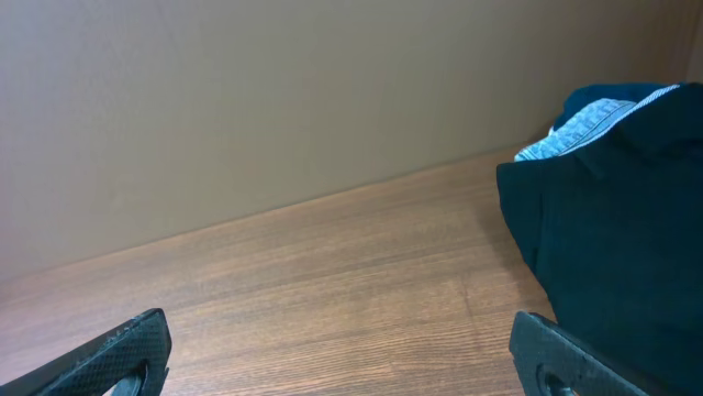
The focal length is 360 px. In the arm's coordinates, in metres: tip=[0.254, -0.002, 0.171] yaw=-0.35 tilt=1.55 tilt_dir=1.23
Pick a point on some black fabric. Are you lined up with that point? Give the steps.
Black fabric: pixel (601, 205)
Where the gripper would land if lowered straight down: below the image
Error right in the image ≈ 0.208 m
Error up in the image ≈ 0.231 m
Image right, in the arm's axes = (cos(yaw), sin(yaw)) = (cos(-0.35), sin(-0.35)) = (0.939, -0.343)
Image up, in the arm's axes = (-sin(yaw), cos(yaw)) = (0.343, 0.939)
Move = error right × image right + error up × image up = 0.208 × (0.939, -0.343) + 0.231 × (0.343, 0.939) = (0.275, 0.146) m
New position = tip + move = (0.254, -0.002) + (0.275, 0.146) = (0.529, 0.144) m
Length of the move = √(0.275² + 0.146²) = 0.311 m
Lined up (within 0.02 m)? 0.311 ≥ 0.02, so no
